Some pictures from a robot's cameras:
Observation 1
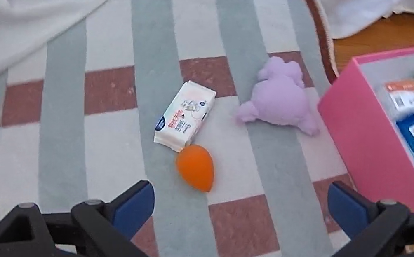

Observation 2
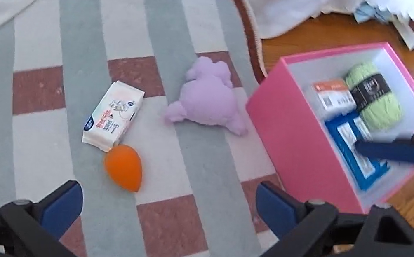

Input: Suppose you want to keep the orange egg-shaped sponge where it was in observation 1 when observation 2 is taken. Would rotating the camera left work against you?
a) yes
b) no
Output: b
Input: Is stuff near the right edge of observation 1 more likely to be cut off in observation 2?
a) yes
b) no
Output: b
